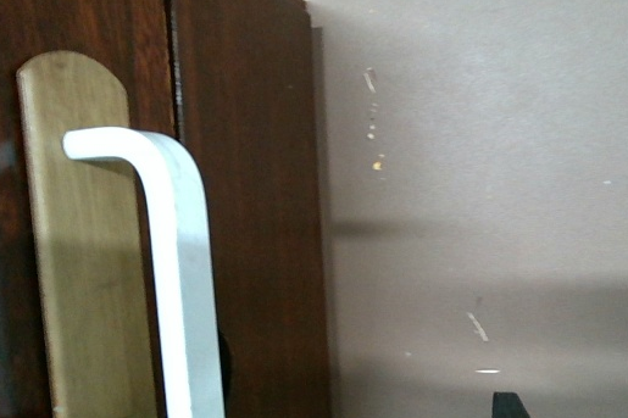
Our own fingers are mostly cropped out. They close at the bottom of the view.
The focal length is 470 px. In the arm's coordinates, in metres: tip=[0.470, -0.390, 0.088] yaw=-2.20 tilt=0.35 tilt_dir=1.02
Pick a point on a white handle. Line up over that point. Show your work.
White handle: pixel (170, 177)
Where the gripper would land: (426, 319)
Gap right in the image ≈ -0.022 m
Gap up in the image ≈ 0.079 m
Image right, in the arm's axes = (cos(yaw), sin(yaw)) = (cos(-2.20), sin(-2.20)) = (-0.589, -0.808)
Image up, in the arm's axes = (-sin(yaw), cos(yaw)) = (0.808, -0.589)
Move = gap right · image right + gap up · image up = -0.022 · (-0.589, -0.808) + 0.079 · (0.808, -0.589) = (0.077, -0.029) m
Goal = tip + move = (0.470, -0.390) + (0.077, -0.029) = (0.547, -0.419) m
Distance to move = √(0.077² + (-0.029)²) = 0.082 m
Lined up before moving (within 0.02 m)? 0.082 ≥ 0.02, so no
